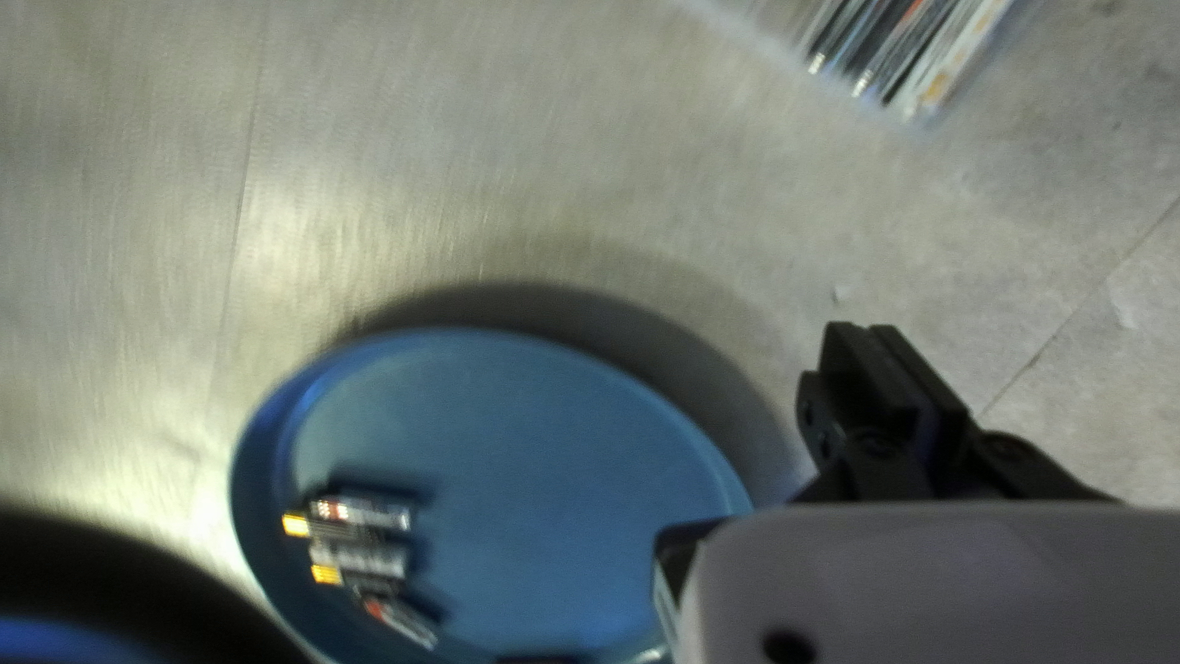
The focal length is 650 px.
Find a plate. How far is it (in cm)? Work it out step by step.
Position in the image: (491, 431)
Opposite edges: (230, 497), (746, 492)
Apparent span = √((746 - 230)² + (497 - 492)²) = 516 px
True span ≈ 23.8 cm
Depth = focal length × true span / apparent span = 650 × 23.8 / 516 = 30.0 cm
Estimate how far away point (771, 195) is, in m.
0.23
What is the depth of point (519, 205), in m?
0.24
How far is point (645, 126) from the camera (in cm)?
22.6
